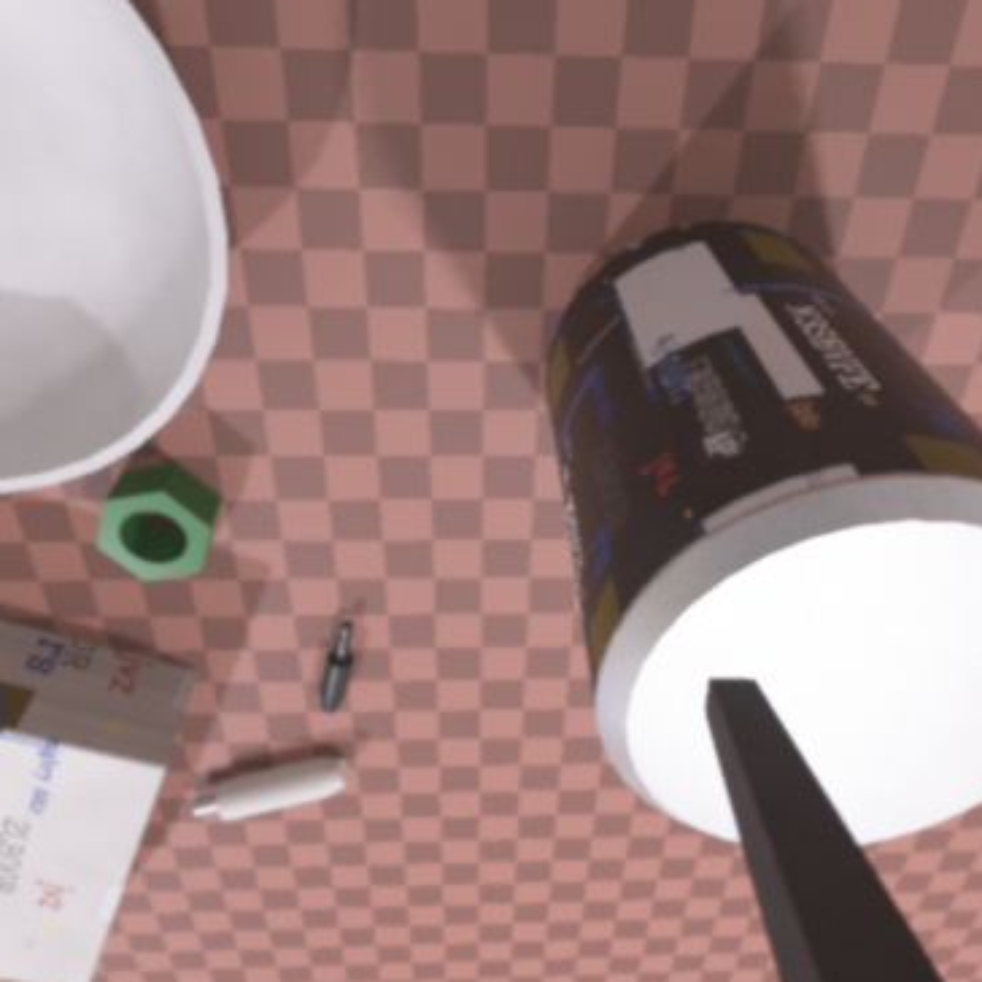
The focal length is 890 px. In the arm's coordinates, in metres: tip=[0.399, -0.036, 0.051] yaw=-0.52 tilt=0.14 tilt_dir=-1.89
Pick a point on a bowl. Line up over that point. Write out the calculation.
Bowl: at (6, 225)
Going straight down, the gripper lands at: (415, 279)
Offset right in the image ≈ -0.085 m
Offset up in the image ≈ 0.014 m
Image right, in the arm's axes = (cos(yaw), sin(yaw)) = (cos(-0.52), sin(-0.52)) = (0.868, -0.497)
Image up, in the arm's axes = (-sin(yaw), cos(yaw)) = (0.497, 0.868)
Move = offset right × image right + offset up × image up = -0.085 × (0.868, -0.497) + 0.014 × (0.497, 0.868) = (-0.067, 0.054) m
Goal = tip + move = (0.399, -0.036) + (-0.067, 0.054) = (0.332, 0.018) m
Distance to move = √((-0.067)² + 0.054²) = 0.086 m
Lined up to begin with (within 0.02 m)? 0.086 ≥ 0.02, so no
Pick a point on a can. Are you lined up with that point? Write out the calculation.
Can: at (802, 538)
Going straight down, the gripper lands at: (415, 279)
Offset right in the image ≈ 0.054 m
Offset up in the image ≈ 0.008 m (as if seen from straight overhead; perspective puts the point's pixel below the landing spot)
Image right, in the arm's axes = (cos(yaw), sin(yaw)) = (cos(-0.52), sin(-0.52)) = (0.868, -0.497)
Image up, in the arm's axes = (-sin(yaw), cos(yaw)) = (0.497, 0.868)
Move = offset right × image right + offset up × image up = 0.054 × (0.868, -0.497) + 0.008 × (0.497, 0.868) = (0.051, -0.020) m
Goal = tip + move = (0.399, -0.036) + (0.051, -0.020) = (0.450, -0.056) m
Distance to move = √(0.051² + (-0.020)²) = 0.055 m
Lined up (within 0.02 m)? 0.055 ≥ 0.02, so no
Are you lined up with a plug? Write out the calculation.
Plug: at (338, 670)
Going straight down, the gripper lands at: (415, 279)
Offset right in the image ≈ -0.027 m
Offset up in the image ≈ -0.116 m
Image right, in the arm's axes = (cos(yaw), sin(yaw)) = (cos(-0.52), sin(-0.52)) = (0.868, -0.497)
Image up, in the arm's axes = (-sin(yaw), cos(yaw)) = (0.497, 0.868)
Move = offset right × image right + offset up × image up = -0.027 × (0.868, -0.497) + (-0.116) × (0.497, 0.868) = (-0.081, -0.087) m
Goal = tip + move = (0.399, -0.036) + (-0.081, -0.087) = (0.318, -0.123) m
Distance to move = √((-0.081)² + (-0.087)²) = 0.119 m
Lined up (within 0.02 m)? 0.119 ≥ 0.02, so no
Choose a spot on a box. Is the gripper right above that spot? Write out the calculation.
Box: at (31, 797)
Going straight down, the gripper lands at: (415, 279)
Offset right in the image ≈ -0.108 m
Offset up in the image ≈ -0.133 m
Image right, in the arm's axes = (cos(yaw), sin(yaw)) = (cos(-0.52), sin(-0.52)) = (0.868, -0.497)
Image up, in the arm's axes = (-sin(yaw), cos(yaw)) = (0.497, 0.868)
Move = offset right × image right + offset up × image up = -0.108 × (0.868, -0.497) + (-0.133) × (0.497, 0.868) = (-0.160, -0.062) m
Goal = tip + move = (0.399, -0.036) + (-0.160, -0.062) = (0.239, -0.098) m
Distance to move = √((-0.160)² + (-0.062)²) = 0.172 m
Lined up (within 0.02 m)? 0.172 ≥ 0.02, so no
